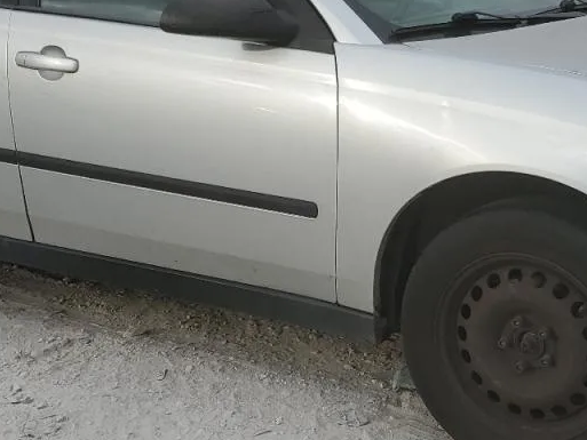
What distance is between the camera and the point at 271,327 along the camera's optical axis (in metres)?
4.02

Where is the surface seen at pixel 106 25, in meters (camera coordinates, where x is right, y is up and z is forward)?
(-0.58, 0.61, 3.46)

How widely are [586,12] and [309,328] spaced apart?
1428mm

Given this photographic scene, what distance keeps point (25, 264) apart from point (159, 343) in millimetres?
536

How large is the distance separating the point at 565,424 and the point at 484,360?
0.86 ft

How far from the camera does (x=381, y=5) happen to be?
3.18 metres

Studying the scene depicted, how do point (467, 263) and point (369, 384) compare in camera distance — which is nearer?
point (467, 263)

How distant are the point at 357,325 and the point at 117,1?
129 cm

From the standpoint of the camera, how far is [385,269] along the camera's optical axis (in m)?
3.03

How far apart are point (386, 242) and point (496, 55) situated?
0.58m

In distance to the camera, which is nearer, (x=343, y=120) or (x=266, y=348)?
(x=343, y=120)

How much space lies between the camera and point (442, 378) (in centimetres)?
296

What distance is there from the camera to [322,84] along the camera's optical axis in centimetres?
299

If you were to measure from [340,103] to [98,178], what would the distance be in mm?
919

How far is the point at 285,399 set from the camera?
3.43 meters

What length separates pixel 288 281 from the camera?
3200 mm

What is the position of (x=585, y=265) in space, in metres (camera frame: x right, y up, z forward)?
(0.71, -0.11, 2.63)

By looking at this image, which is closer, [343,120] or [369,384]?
[343,120]

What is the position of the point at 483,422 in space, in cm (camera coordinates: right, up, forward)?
(51, -54, 291)

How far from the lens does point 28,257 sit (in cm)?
385

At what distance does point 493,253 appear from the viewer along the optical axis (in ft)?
9.10
